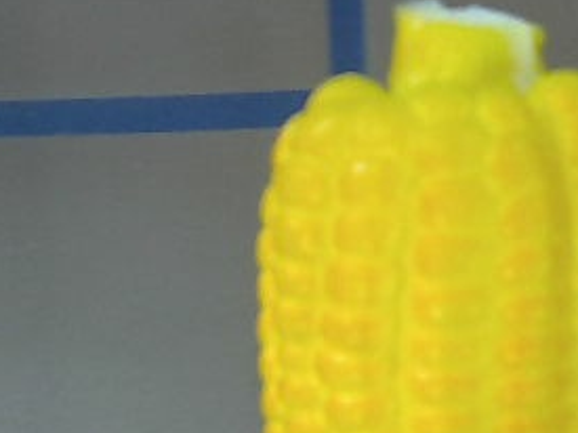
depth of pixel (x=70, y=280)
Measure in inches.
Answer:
11.2
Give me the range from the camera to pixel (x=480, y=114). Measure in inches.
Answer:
3.9
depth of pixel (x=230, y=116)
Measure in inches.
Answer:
10.9
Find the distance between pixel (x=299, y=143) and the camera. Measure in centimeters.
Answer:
10.4
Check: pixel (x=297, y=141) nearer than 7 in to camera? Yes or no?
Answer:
Yes.
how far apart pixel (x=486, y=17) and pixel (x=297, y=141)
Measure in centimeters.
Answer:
2.5
